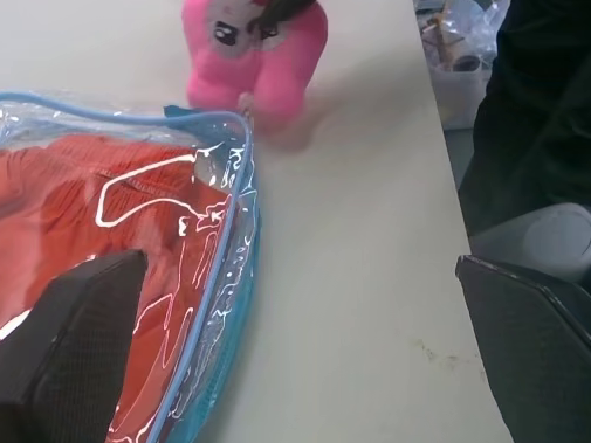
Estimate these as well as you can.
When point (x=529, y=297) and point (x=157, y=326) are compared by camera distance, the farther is point (x=157, y=326).
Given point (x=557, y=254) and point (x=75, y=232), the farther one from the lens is point (x=557, y=254).
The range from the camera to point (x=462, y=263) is 4 in.
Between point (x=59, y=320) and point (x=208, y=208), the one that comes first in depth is point (x=59, y=320).
